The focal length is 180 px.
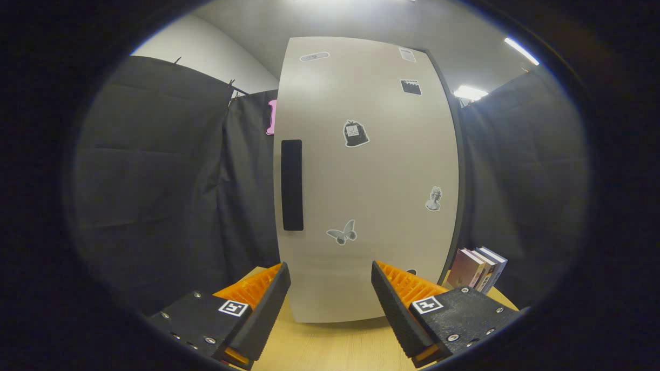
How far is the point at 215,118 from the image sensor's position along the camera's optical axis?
934mm

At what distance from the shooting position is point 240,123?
1042 millimetres

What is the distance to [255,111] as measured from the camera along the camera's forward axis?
105.6 centimetres

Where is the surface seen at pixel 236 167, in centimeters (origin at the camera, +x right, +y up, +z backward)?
(-56.5, 13.1, -96.5)

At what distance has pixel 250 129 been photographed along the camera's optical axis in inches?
40.32

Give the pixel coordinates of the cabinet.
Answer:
(365, 177)

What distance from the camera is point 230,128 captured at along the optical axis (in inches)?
39.43

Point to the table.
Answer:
[333, 347]

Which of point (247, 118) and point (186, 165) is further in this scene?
point (247, 118)

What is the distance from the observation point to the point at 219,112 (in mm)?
955

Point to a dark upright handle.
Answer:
(292, 184)

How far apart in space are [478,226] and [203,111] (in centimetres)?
192.2

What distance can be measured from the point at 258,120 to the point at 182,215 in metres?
0.824

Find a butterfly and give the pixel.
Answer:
(343, 235)

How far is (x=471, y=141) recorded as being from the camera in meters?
0.893

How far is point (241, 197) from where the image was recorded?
94.3 cm

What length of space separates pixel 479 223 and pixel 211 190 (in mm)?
1641

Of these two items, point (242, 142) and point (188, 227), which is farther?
point (242, 142)

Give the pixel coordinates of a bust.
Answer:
(434,199)

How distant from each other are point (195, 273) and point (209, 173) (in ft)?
2.223

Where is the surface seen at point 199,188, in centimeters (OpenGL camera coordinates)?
(-74.0, -1.1, -80.2)
